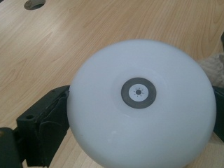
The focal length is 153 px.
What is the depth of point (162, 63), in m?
0.08
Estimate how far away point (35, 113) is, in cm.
6.4
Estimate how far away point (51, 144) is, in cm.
7.0
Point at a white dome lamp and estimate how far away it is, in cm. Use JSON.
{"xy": [141, 105], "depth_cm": 7.4}
